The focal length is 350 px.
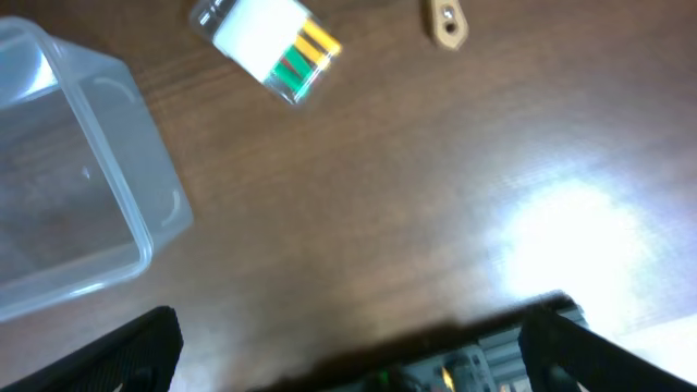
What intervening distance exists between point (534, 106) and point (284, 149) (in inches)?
9.02

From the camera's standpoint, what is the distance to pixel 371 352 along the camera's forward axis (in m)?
0.38

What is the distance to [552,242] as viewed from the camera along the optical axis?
34.0 cm

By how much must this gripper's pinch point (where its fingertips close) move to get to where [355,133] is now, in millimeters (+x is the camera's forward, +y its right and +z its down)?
(231, 10, -91)

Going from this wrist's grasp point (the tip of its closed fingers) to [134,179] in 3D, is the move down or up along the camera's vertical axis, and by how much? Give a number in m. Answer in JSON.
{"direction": "up", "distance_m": 0.047}

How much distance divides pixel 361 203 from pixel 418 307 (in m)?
0.12

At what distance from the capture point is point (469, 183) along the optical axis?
33.2cm

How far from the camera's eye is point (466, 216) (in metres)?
0.34

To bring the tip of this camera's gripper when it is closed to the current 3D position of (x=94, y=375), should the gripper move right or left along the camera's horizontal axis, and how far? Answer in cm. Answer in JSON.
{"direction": "left", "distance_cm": 4.7}

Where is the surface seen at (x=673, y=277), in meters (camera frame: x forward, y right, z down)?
(0.341, 0.320, 0.080)

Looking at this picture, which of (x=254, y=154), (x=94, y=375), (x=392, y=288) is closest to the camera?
(x=94, y=375)

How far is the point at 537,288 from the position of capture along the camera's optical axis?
351 millimetres

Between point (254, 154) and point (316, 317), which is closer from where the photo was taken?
point (254, 154)

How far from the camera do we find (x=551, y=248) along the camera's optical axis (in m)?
0.34

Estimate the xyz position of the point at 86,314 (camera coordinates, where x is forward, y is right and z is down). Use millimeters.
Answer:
(384, -284, 131)

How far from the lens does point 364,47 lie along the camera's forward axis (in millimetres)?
309

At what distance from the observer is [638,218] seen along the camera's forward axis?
33.0cm

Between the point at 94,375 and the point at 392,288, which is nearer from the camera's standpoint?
the point at 94,375

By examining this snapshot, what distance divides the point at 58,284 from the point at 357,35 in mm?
405

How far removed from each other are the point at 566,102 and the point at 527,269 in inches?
6.31

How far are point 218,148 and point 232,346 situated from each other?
0.21 meters

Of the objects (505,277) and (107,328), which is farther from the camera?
(107,328)

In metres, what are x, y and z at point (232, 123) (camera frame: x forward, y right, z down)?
(0.330, -0.105, -0.067)

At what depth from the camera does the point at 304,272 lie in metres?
0.36

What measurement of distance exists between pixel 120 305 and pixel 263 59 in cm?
30.5

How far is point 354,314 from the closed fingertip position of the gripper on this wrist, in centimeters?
28.7

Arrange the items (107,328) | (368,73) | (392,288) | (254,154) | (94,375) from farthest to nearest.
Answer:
(107,328)
(392,288)
(254,154)
(368,73)
(94,375)
